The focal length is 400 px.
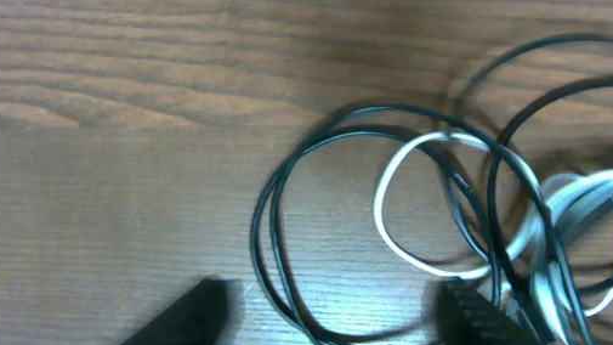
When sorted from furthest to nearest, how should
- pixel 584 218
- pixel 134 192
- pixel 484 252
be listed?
pixel 134 192 > pixel 484 252 > pixel 584 218

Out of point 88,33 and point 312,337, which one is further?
point 88,33

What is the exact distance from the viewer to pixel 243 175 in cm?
23.8

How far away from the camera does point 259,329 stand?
23.6 centimetres

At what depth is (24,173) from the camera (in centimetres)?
25.1

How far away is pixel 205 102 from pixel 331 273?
0.13 m

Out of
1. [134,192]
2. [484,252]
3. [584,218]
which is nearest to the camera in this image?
[584,218]

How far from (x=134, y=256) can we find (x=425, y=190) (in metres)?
0.18

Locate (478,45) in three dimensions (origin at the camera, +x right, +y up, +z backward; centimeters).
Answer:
(10.3, 7.6, -22.5)

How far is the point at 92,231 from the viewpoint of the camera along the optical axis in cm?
24.7

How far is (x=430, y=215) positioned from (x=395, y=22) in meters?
0.12

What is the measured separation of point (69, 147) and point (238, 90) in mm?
109

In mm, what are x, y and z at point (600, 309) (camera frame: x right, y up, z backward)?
(169, -79, -216)

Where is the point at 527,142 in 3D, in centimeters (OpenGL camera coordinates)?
(13.0, 1.7, -22.2)

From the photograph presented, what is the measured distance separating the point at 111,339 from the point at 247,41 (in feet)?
0.64

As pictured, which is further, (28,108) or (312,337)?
(28,108)

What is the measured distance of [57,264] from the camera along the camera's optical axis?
0.815 ft

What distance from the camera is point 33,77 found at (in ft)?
0.83

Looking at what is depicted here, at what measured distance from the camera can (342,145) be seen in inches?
9.16

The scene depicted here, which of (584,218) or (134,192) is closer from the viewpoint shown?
(584,218)

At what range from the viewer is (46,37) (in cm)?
25.2

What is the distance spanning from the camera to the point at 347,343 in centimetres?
23.1

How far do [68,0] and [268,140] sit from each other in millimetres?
154
